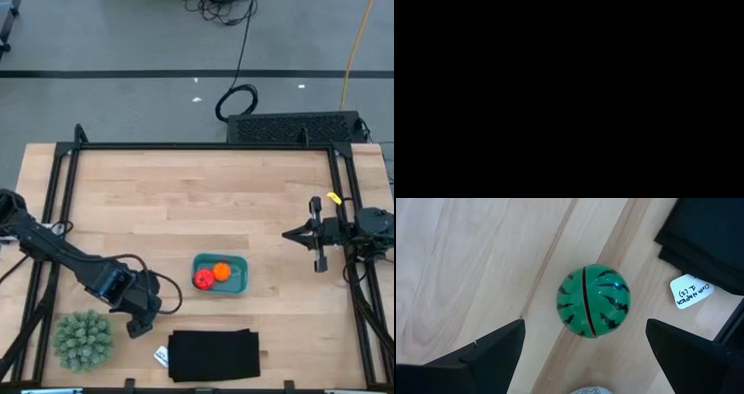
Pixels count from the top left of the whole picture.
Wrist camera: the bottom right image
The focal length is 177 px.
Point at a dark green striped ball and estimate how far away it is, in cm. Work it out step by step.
Pixel: (593, 301)
Edge pixels: (558, 314), (627, 287)
Apparent size = sqrt((627 - 558)**2 + (314 - 287)**2) = 74 px
True size ~ 5.6 cm
Distance from the camera = focal length * true size / apparent size = 177 * 5.6 / 74 = 13.4 cm
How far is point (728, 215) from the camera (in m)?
0.16
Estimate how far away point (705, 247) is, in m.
0.17
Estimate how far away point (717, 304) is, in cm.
20.5
